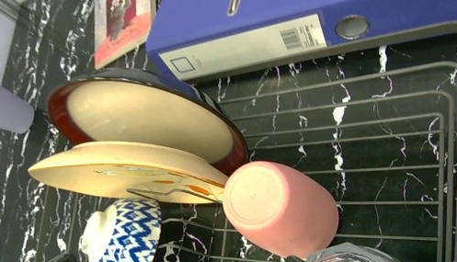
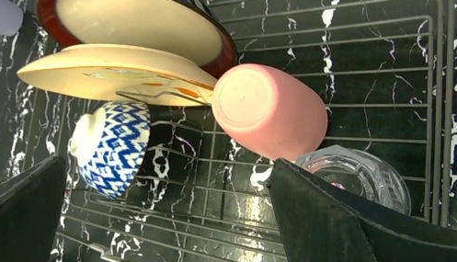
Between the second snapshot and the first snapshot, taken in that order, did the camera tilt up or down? up
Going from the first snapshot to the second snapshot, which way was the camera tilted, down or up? down
